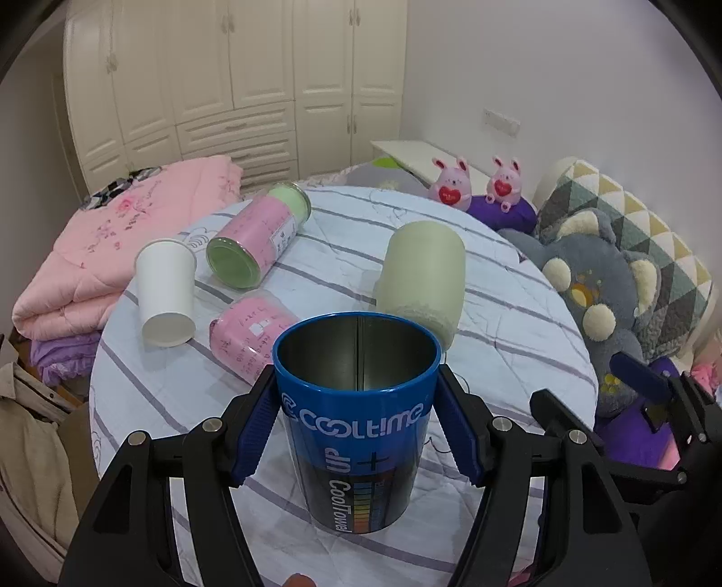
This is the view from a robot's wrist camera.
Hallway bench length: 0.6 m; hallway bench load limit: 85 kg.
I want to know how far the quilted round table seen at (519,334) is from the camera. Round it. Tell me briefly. Around 0.24 m.
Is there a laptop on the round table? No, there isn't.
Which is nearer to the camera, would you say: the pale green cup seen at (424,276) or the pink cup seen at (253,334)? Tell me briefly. The pink cup sits closer.
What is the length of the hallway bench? 0.6 m
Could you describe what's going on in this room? A black gripper is at a blue and black container over a round table with a white, grey-striped cover. A white paper cup, a pale green cylinder and two pink containers are also on the table. Behind it are white cabinets, folded pink bedding and some plush toys.
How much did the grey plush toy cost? I can't tell from the photo.
